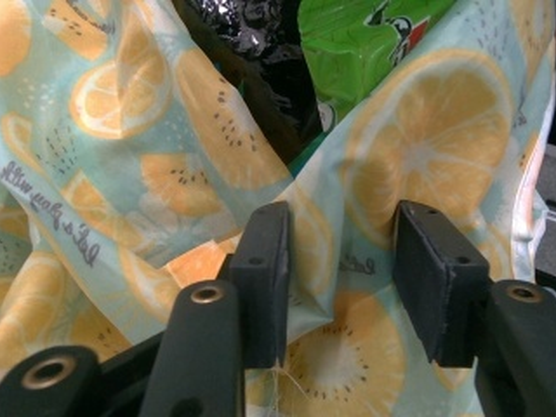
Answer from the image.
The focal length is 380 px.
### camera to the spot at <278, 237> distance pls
Close to 8.2 cm.

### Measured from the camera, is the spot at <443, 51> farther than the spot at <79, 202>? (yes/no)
No

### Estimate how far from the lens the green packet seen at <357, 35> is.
Close to 8.8 cm.

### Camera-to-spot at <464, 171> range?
The camera is 9.4 cm from the spot at <464, 171>.

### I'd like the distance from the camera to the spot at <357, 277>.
About 9.9 cm from the camera.

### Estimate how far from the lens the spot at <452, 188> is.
I'd estimate 9.5 cm.

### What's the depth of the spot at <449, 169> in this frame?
The camera is 9.5 cm from the spot at <449, 169>.

